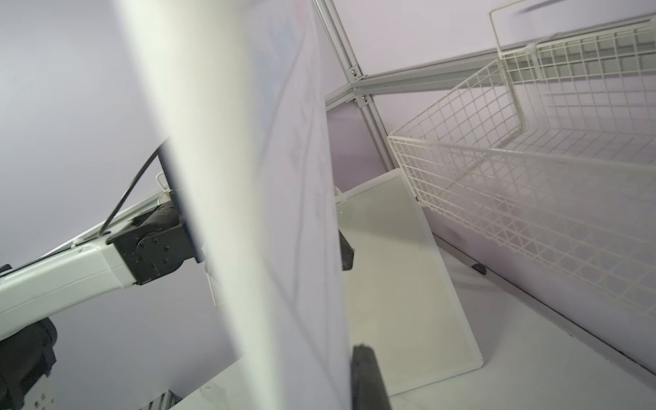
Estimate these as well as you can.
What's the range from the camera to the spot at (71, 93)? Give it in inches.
It's about 26.0in away.
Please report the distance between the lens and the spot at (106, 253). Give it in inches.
Depth: 14.4in.
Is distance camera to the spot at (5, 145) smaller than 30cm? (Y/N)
N
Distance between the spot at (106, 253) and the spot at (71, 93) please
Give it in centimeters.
Around 46.7cm.
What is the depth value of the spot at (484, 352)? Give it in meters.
0.531m.
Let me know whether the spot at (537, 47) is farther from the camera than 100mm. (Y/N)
Y
